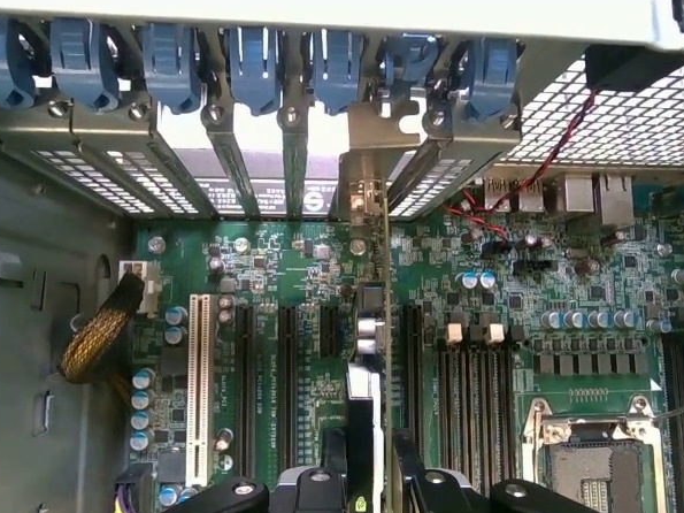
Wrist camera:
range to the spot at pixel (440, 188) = 6.8 in
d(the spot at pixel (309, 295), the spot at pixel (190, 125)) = 4.8 in
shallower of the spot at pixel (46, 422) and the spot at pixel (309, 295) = the spot at pixel (46, 422)
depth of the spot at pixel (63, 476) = 6.5 in
